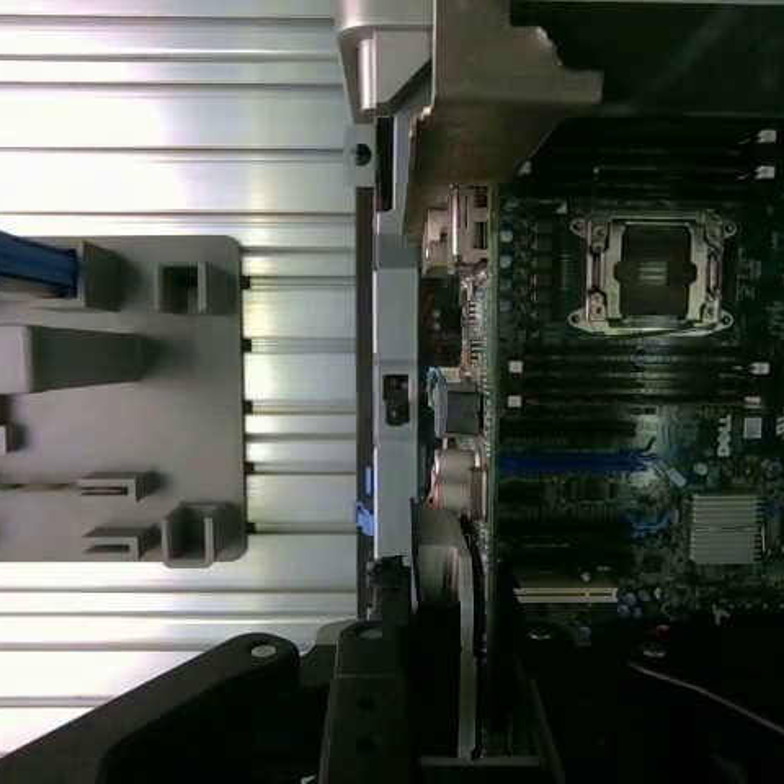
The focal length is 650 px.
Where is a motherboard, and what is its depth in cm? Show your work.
Location: (663, 330)
Opposite edges: (646, 149), (673, 617)
Apparent span = √((673 − 646)² + (617 − 149)²) = 469 px
Real span ≈ 29.0 cm
Depth = focal length × real span ÷ apparent span = 650 × 29.0 ÷ 469 = 40.2 cm
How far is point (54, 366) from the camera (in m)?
0.287
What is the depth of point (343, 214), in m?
0.404
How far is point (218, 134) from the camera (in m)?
0.400
